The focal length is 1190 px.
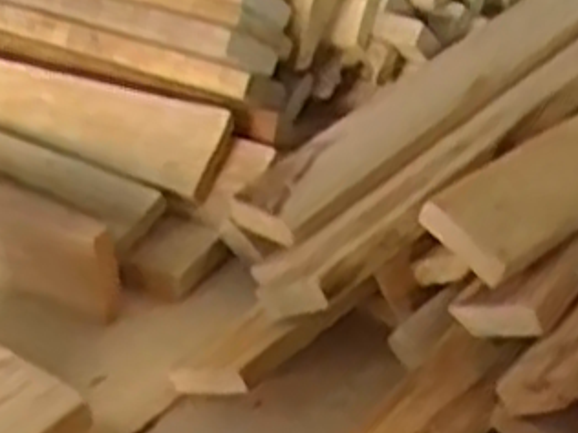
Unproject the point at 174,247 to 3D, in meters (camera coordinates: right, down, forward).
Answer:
(-0.066, 0.018, 0.704)

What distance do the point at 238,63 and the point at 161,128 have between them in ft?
0.216

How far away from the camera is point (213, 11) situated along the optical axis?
0.735 metres

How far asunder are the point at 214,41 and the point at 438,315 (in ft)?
0.738

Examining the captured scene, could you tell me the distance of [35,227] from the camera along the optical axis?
64.0 centimetres

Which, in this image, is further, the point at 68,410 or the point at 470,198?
the point at 470,198

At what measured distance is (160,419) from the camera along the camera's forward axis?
60.2 centimetres

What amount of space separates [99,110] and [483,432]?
34.5 centimetres

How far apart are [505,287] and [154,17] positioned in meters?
0.303

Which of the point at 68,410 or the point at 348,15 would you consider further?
the point at 348,15

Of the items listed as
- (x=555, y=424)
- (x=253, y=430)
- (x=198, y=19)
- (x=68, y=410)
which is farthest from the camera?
(x=198, y=19)

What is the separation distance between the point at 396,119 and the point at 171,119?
138 mm

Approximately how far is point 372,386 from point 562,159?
0.520 ft

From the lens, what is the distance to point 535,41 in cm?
80.0

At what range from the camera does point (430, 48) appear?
78.7 centimetres

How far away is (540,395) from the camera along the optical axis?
0.504m

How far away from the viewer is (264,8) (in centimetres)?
73.0

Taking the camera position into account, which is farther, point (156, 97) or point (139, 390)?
point (156, 97)

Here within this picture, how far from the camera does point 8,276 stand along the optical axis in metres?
0.664

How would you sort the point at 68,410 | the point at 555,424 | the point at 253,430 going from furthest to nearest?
the point at 253,430 > the point at 555,424 > the point at 68,410

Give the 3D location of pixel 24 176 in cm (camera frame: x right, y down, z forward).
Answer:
(-15.4, -2.3, 71.6)

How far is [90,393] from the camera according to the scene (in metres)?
0.624

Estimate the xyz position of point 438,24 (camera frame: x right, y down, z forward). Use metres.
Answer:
(0.102, -0.132, 0.815)
